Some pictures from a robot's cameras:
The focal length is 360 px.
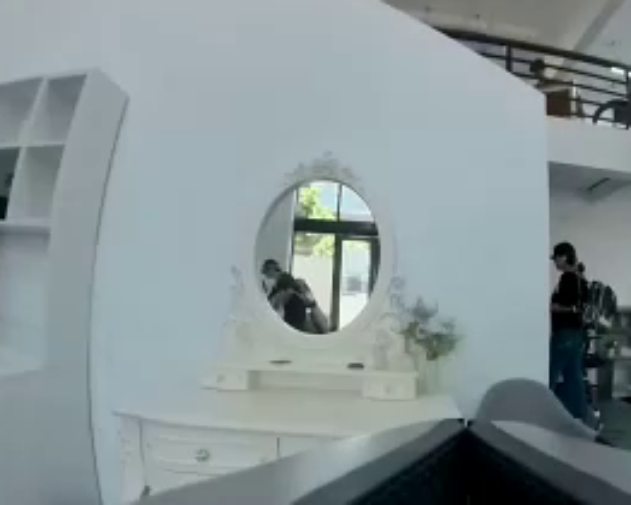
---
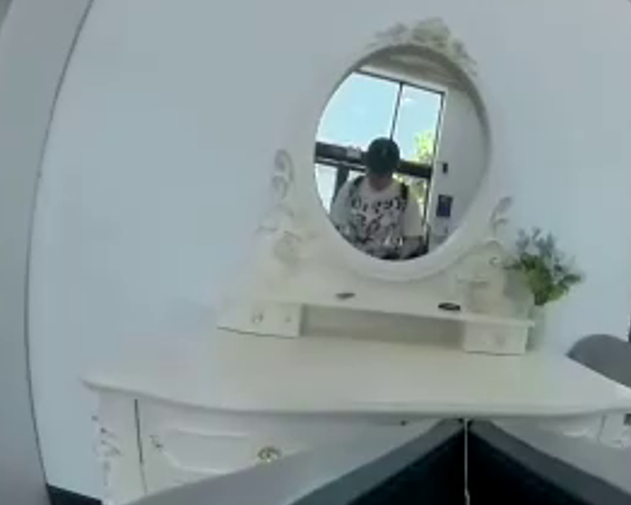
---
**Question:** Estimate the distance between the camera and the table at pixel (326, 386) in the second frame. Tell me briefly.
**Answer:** Approximately 0.61 m.

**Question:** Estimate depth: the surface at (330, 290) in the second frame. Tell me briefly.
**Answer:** Somewhere near 0.94 m.

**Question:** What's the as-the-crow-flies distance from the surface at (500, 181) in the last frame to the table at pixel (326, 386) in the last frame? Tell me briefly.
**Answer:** Best guess: 0.72 m.

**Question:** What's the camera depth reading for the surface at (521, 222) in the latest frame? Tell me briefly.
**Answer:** 0.92 m.

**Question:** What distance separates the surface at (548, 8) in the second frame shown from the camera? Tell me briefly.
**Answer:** 0.91 m from the camera.

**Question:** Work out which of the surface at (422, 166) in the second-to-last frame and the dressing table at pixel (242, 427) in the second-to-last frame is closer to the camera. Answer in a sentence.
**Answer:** It looks like the dressing table at pixel (242, 427) in the second-to-last frame is nearer.

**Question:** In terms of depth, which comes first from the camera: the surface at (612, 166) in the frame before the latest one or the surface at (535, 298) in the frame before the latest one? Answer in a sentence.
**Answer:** The closer one is the surface at (535, 298) in the frame before the latest one.

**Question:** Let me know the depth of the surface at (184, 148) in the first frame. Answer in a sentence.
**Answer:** The surface at (184, 148) in the first frame sits about 1.61 m away.

